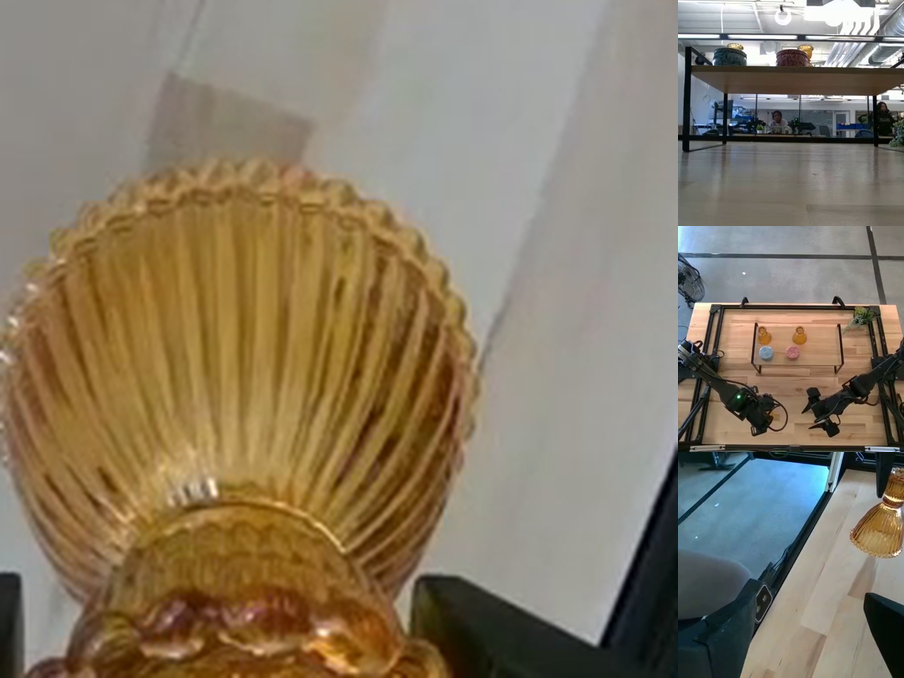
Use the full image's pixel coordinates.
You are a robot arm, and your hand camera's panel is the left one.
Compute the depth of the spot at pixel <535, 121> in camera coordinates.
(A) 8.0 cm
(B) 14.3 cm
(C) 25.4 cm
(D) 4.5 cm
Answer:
C
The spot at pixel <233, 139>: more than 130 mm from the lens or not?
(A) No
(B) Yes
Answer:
B
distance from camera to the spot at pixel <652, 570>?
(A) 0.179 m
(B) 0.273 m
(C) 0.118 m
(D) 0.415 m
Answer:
B
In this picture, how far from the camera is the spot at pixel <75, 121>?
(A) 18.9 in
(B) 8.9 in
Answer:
B
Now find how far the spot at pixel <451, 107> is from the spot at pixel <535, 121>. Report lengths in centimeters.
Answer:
1.9 cm.
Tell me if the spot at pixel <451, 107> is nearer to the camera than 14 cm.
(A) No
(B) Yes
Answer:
A
